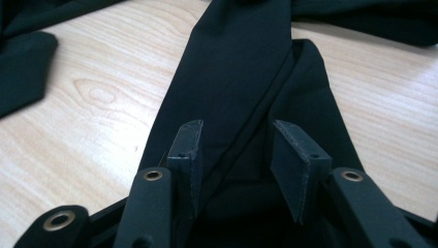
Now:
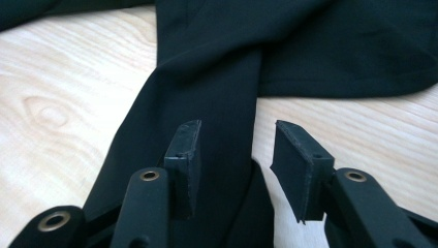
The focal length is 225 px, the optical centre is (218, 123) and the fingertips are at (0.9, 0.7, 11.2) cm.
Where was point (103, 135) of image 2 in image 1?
[149, 110]
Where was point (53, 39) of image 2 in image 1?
[93, 32]
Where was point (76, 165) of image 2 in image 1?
[127, 135]
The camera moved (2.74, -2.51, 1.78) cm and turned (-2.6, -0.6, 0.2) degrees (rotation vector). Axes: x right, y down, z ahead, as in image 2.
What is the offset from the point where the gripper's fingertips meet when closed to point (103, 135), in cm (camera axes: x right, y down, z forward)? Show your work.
Same point in image 1: (149, 110)
Lens distortion: small
Without the rotation = (149, 110) rotated by (2.6, 0.6, -0.2) degrees = (151, 100)
Shift in x = 151 - 103 = 48 px
Pixels from centre = 151 - 218 = -67 px
Depth = (focal length * move right - pixels from centre * move ahead) / shift = (225 * 2.74 - (-67) * 1.78) / 48 = (616.5 - (-119.26)) / 48 = 735.76 / 48 = 15.3 cm
Right of the camera = (x - centre x) * depth / focal length = (103 - 218) * 15.3 / 225 = -7.8 cm
Down from the camera = (y - centre y) * depth / focal length = (135 - 123) * 15.3 / 225 = 0.8 cm
Offset = (right, down, depth) - fingertips = (-7.8, 0.8, 15.3) - (0.9, 0.7, 11.2) = (-8.7, 0.1, 4.1) cm
Would the fingertips close on that exact spot? no
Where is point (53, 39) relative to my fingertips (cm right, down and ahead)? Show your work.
Same point in image 1: (93, 32)
Lens distortion: small
Without the rotation = (93, 32) rotated by (2.6, 0.6, -0.2) degrees = (93, 21)
Shift in x = 93 - 53 = 40 px
Pixels from centre = 93 - 218 = -125 px
Depth = (focal length * move right - pixels from centre * move ahead) / shift = (225 * 2.74 - (-125) * 1.78) / 40 = (616.5 - (-222.5)) / 40 = 839 / 40 = 21.0 cm
Right of the camera: about -15.6 cm
Down from the camera: about -7.9 cm
Offset = (right, down, depth) - fingertips = (-15.6, -7.9, 21.0) - (0.9, 0.7, 11.2) = (-16.5, -8.6, 9.8) cm
Would the fingertips close on that exact spot? no
